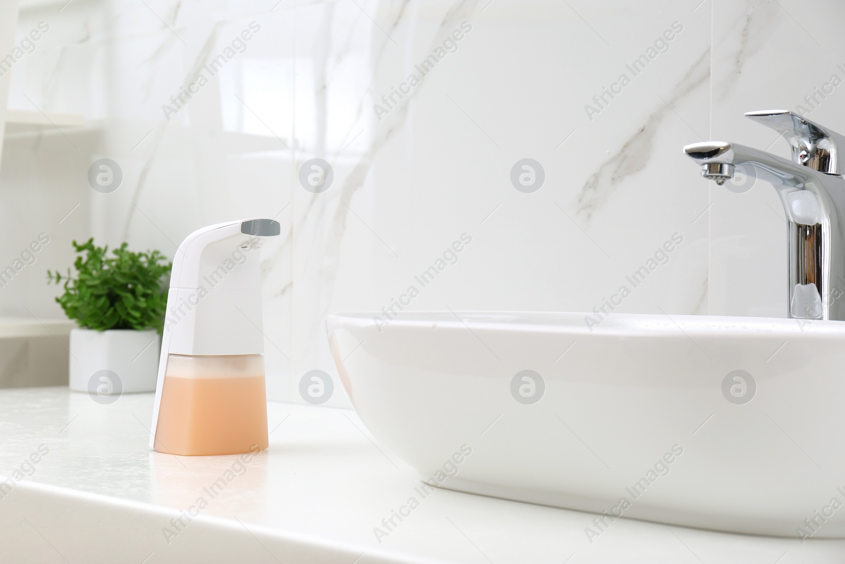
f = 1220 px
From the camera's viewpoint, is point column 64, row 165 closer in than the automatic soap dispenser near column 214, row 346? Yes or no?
no

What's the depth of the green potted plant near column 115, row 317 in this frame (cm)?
about 128.9 centimetres

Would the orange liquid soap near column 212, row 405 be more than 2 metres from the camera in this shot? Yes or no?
no

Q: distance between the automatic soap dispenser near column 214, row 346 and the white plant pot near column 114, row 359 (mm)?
about 339 millimetres

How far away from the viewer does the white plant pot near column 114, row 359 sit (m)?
about 1.276 metres

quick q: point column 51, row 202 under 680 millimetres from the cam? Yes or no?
no

